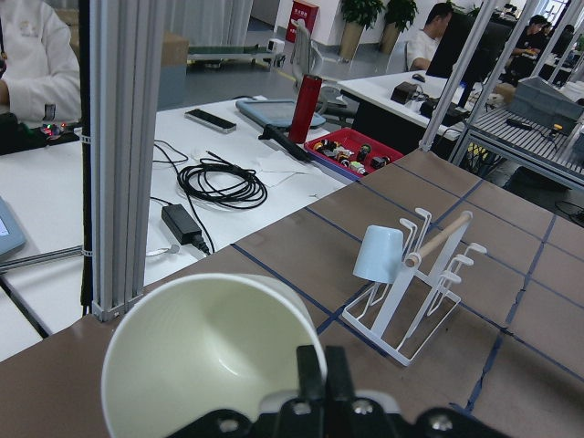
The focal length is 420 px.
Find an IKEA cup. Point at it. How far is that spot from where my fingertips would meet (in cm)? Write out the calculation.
Where the fingertips would meet: at (327, 372), depth ≈ 16.0 cm
IKEA cup: at (210, 341), depth ≈ 21.1 cm
Ahead = object depth − fingertip depth = 21.1 − 16.0 = 5.1 cm
Right of the fingertips ≈ -5.4 cm
Down from the fingertips ≈ 0.3 cm
Total distance = √(ahead² + right² + down²) = √(5.1² + (-5.4)² + 0.3²) = 7.4 cm
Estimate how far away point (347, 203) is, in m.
1.035
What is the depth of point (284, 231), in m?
0.871
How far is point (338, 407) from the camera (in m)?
0.121
